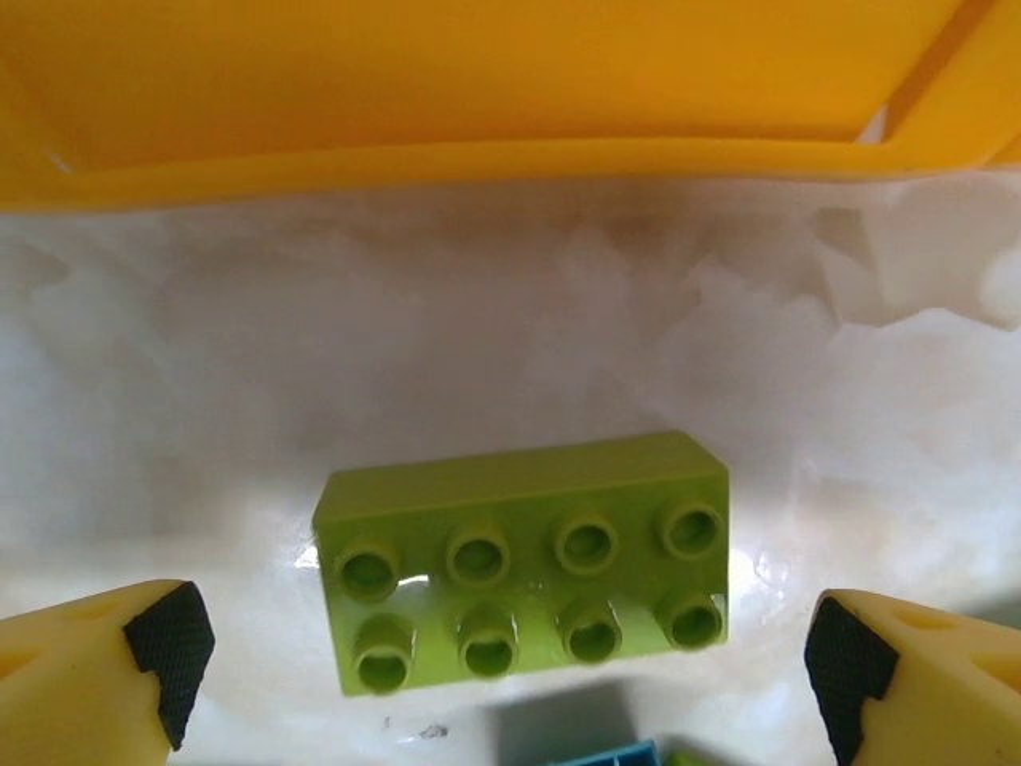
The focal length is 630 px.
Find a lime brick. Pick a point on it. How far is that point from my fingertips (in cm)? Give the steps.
Where the fingertips would meet: pixel (505, 617), depth: about 9.4 cm
Lime brick: pixel (527, 559), depth: about 9.6 cm
Ahead = object depth - fingertip depth = 9.6 - 9.4 = 0.2 cm
Right of the fingertips: about 0.3 cm
Down from the fingertips: about -0.8 cm
Distance = sqrt(ahead^2 + right^2 + down^2) = sqrt(0.2^2 + 0.3^2 + (-0.8)^2) = 0.9 cm
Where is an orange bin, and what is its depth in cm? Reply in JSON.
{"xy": [479, 80], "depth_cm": 6.2}
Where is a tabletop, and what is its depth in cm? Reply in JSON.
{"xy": [479, 319], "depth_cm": 10.5}
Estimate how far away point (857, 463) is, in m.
0.12
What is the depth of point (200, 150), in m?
0.06
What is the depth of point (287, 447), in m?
0.11
